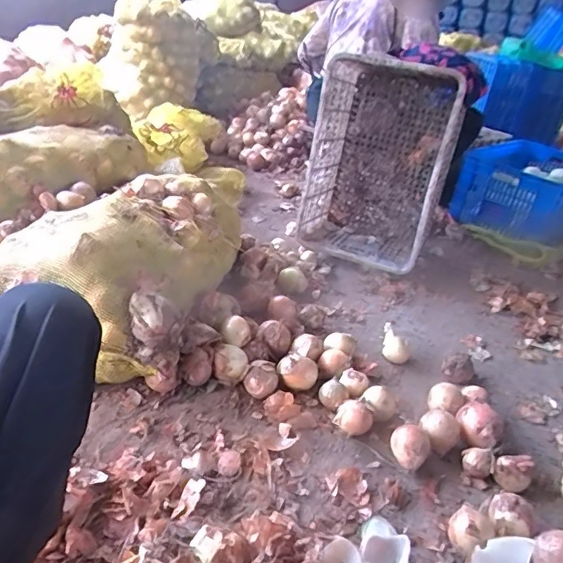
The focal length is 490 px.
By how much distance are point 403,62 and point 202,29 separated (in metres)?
1.412

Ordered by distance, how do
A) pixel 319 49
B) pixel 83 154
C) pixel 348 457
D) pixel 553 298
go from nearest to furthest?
pixel 348 457, pixel 83 154, pixel 553 298, pixel 319 49

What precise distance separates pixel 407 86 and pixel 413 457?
1079 millimetres

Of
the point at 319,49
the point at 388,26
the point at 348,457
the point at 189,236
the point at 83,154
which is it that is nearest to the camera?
the point at 348,457

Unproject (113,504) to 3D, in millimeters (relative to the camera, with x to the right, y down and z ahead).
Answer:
(-239, 316, 693)

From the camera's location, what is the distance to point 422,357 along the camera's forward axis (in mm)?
1105

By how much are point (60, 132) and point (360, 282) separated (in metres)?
0.859

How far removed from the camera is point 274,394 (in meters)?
0.888

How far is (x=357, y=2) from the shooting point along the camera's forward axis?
1533mm

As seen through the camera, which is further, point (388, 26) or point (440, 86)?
point (388, 26)

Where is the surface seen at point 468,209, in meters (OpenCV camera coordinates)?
(0.664, -0.255, 1.737)

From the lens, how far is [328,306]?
121.3 cm

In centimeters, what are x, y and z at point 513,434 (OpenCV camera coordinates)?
(44.2, 29.2, 93.0)

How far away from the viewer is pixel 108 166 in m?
1.166

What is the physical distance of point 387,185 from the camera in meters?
1.539

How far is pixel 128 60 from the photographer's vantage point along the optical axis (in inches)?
84.72

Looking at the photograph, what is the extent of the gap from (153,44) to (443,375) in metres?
1.847

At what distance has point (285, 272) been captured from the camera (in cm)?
125.8

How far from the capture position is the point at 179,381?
2.967ft

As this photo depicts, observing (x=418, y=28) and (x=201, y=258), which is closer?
(x=201, y=258)

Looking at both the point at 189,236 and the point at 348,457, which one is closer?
the point at 348,457

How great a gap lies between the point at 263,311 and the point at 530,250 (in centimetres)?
91.1

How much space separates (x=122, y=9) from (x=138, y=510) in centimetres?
206.1
